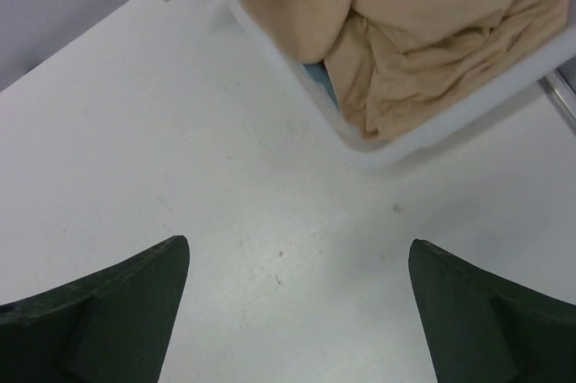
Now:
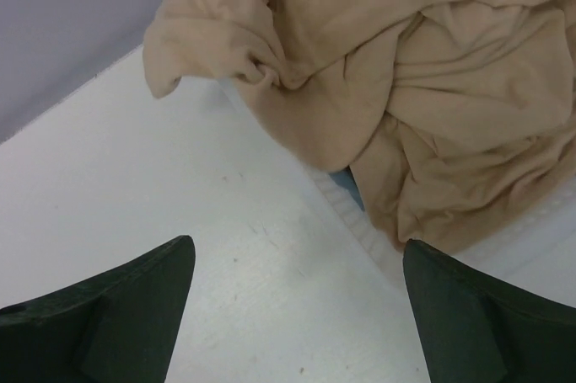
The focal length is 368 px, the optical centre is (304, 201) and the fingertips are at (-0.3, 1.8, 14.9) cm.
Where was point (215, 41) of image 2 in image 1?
out of view
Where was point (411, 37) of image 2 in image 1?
out of view
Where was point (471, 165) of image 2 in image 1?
[429, 60]
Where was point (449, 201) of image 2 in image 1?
[410, 91]
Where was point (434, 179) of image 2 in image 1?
[397, 73]
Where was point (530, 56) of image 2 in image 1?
out of view
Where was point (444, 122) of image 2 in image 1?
[402, 12]
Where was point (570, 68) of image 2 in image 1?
out of view
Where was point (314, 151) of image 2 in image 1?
[291, 42]
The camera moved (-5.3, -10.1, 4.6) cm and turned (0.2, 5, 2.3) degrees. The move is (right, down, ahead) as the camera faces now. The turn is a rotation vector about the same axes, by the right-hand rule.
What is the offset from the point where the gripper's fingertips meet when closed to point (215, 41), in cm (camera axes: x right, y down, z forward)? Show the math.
Same point in image 1: out of view, so can't triangulate
Depth ≈ 23.7 cm
Right of the camera = (x - centre x) · depth / focal length = (215 - 304) · 23.7 / 368 = -5.7 cm
Down from the camera = (y - centre y) · depth / focal length = (41 - 201) · 23.7 / 368 = -10.3 cm
Offset = (right, down, depth) - fingertips = (-5.7, -10.3, 23.7) - (-0.3, 1.8, 14.9) = (-5.4, -12.1, 8.8) cm
Between the fingers? no
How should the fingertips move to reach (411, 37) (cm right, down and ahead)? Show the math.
Same point in image 1: out of view, so can't triangulate
Depth ≈ 25.5 cm
Right of the camera = (x - centre x) · depth / focal length = (411 - 304) · 25.5 / 368 = 7.4 cm
Down from the camera = (y - centre y) · depth / focal length = (37 - 201) · 25.5 / 368 = -11.4 cm
Offset = (right, down, depth) - fingertips = (7.4, -11.4, 25.5) - (-0.3, 1.8, 14.9) = (7.7, -13.2, 10.6) cm
Between the fingers? no
